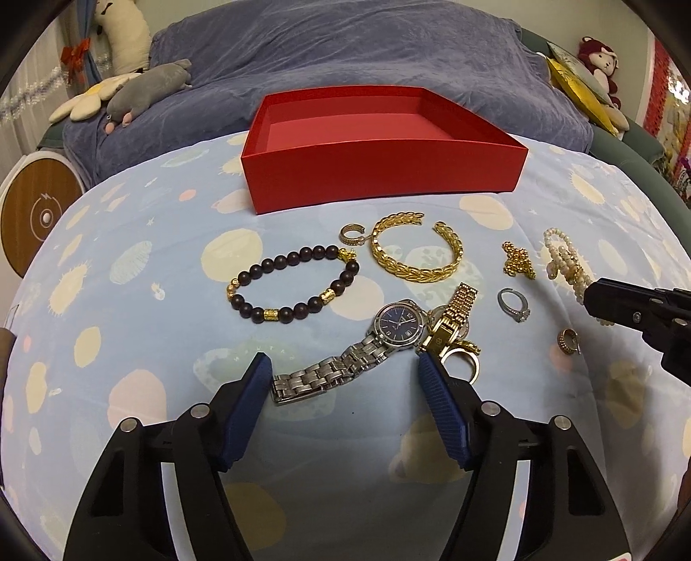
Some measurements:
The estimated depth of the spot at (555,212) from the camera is 20.2 cm.
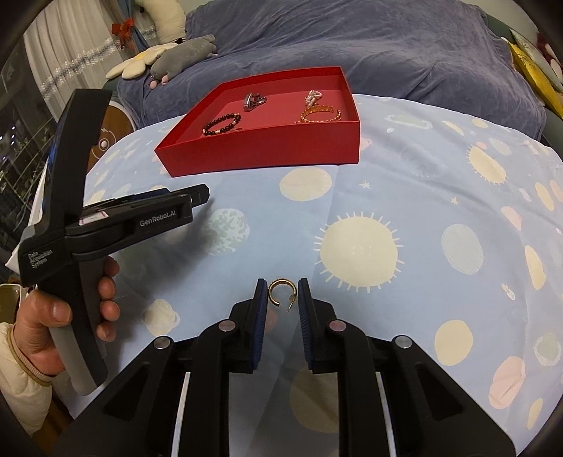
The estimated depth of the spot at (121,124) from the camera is 85.5 cm.
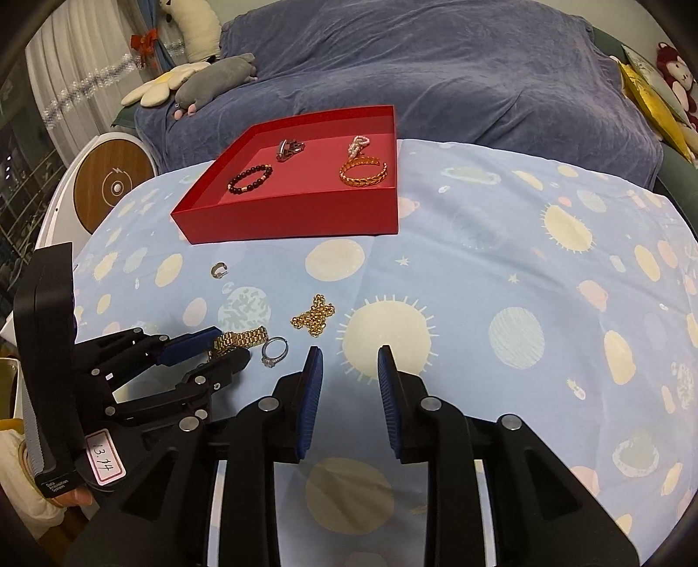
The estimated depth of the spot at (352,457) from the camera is 13.5 cm.
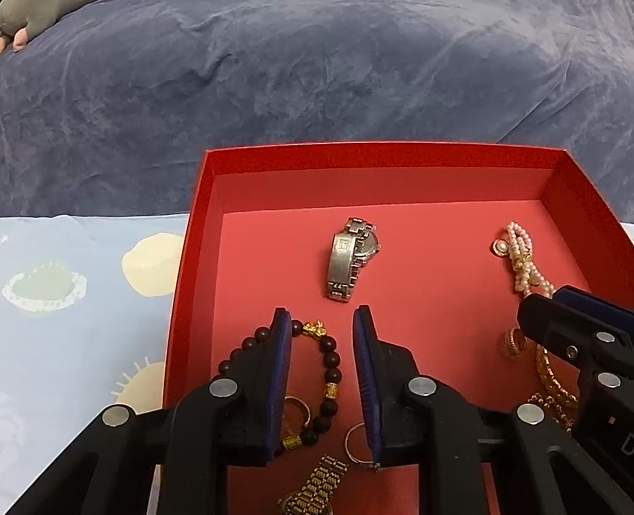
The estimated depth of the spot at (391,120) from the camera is 59.3 cm.
